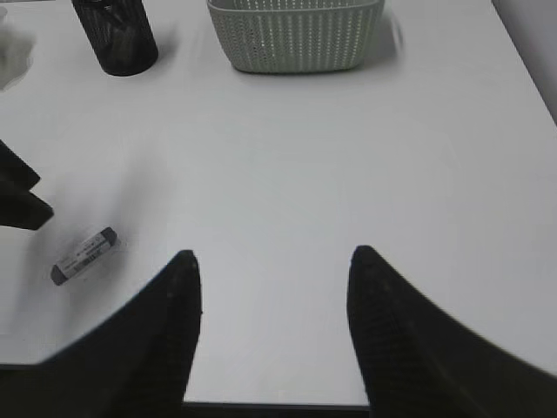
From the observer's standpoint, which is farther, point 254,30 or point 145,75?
point 145,75

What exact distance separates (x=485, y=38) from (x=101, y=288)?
51.8 cm

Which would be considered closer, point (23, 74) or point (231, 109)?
point (231, 109)

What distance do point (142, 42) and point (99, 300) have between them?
1.055 feet

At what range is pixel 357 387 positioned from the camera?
30.6 cm

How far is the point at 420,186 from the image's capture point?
1.334 feet

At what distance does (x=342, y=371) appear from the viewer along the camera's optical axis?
313mm

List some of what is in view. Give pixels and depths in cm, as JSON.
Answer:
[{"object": "pen holder", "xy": [116, 36], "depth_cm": 50.5}, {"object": "eraser", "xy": [83, 254], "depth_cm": 37.5}]

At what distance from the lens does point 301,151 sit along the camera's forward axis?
44.4 centimetres

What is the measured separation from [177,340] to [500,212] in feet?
1.190

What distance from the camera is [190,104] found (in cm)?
49.9

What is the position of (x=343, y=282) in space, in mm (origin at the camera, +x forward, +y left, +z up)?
(353, -52, -74)

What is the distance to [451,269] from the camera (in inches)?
13.95

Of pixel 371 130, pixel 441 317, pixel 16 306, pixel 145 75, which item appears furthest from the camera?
pixel 145 75

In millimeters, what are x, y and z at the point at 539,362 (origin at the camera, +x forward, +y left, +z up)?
(307, -185, -121)

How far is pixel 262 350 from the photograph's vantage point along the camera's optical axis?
1.068 feet

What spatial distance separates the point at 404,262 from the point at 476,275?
2.24 inches

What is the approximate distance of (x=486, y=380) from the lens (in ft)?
0.206
